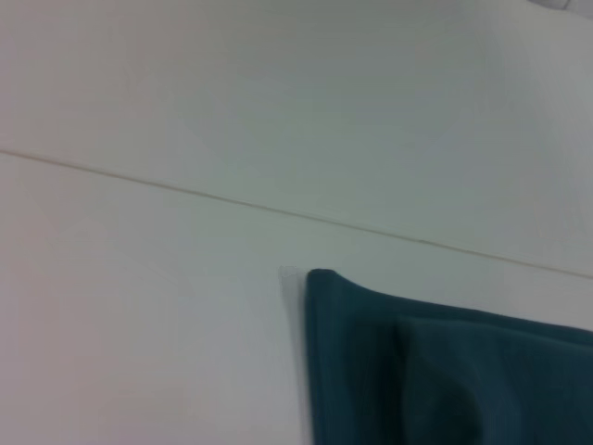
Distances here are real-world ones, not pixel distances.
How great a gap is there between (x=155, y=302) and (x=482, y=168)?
27.9cm

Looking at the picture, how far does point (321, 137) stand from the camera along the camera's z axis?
38.7 cm

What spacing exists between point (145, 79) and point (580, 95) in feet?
1.504

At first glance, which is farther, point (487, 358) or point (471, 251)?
point (471, 251)

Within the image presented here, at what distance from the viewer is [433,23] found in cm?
62.0

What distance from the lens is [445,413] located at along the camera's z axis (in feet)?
0.758

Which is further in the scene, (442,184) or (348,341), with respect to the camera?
(442,184)

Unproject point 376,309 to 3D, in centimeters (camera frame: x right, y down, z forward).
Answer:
(4.3, 4.1, 27.8)

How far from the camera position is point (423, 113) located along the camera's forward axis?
0.460 m

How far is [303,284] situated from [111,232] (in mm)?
96

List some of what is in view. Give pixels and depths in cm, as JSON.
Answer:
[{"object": "shirt", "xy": [445, 372], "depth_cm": 24.6}]

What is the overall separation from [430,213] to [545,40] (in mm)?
463

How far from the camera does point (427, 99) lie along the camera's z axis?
481mm

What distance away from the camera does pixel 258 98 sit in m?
0.397

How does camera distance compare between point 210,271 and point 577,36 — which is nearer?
point 210,271

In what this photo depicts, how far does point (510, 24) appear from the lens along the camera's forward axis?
0.706m

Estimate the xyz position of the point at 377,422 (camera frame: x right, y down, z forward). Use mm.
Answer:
(36, 82, 237)

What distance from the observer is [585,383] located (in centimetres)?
29.1
